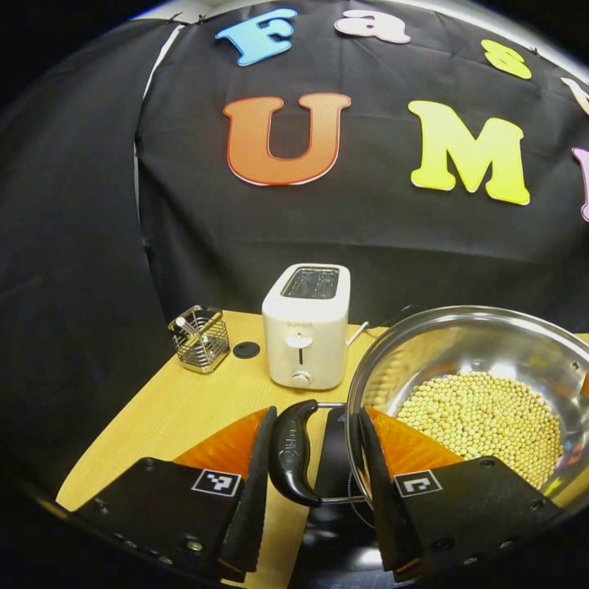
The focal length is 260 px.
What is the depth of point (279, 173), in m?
0.515
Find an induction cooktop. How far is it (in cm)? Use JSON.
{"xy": [335, 458], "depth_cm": 23.0}
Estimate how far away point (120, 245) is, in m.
0.480
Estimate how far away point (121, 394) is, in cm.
50.7
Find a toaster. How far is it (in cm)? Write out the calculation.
Pixel: (306, 325)
Endpoints: (263, 323), (346, 328)
Size in pixels = sqrt((346 - 263)^2 + (328 - 323)^2) = 83 px
Physical size ≈ 10.8 cm
Depth = focal length * physical size / size in pixels = 260 * 10.8 / 83 = 33.8 cm
